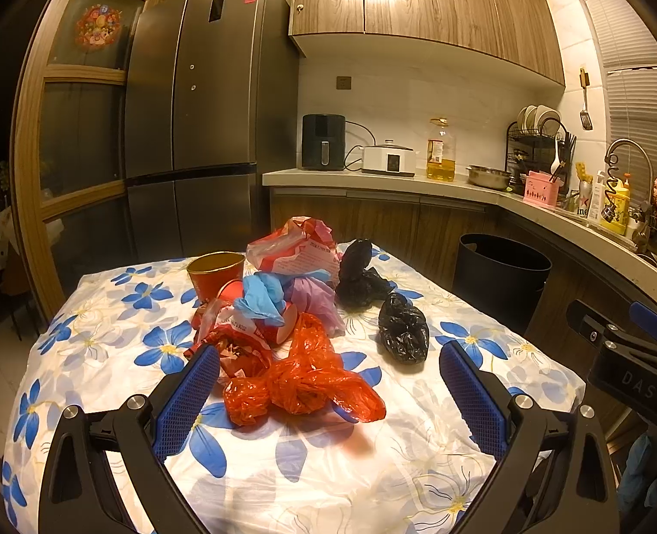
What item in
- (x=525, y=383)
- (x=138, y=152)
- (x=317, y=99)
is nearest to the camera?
(x=525, y=383)

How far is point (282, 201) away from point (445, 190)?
26.03 inches

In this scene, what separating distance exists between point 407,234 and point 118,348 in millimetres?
1025

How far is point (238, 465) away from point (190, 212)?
1.044m

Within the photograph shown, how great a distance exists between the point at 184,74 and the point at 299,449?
1231mm

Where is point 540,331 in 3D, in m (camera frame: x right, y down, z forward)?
(0.645, 0.192, 0.604)

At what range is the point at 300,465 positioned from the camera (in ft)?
0.555

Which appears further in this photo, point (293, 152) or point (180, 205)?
point (293, 152)

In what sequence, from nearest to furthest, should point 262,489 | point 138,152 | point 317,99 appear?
point 262,489, point 138,152, point 317,99

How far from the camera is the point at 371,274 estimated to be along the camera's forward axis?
0.399 meters

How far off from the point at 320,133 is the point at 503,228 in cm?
95.8

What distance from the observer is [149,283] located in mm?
429

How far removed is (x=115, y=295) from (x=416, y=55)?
167.0 centimetres

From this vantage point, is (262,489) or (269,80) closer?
(262,489)

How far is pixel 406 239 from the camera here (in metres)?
1.062

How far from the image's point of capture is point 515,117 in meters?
1.193

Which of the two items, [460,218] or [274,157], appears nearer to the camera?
[460,218]

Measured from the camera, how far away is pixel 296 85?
50.62 inches

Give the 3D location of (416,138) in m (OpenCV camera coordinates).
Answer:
(0.511, -0.753, 1.374)

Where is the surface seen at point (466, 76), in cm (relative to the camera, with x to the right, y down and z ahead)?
(84.4, -117.4, 115.9)

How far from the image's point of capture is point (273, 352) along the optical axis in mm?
296

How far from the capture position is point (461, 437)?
0.198 meters

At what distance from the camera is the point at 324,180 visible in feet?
3.285
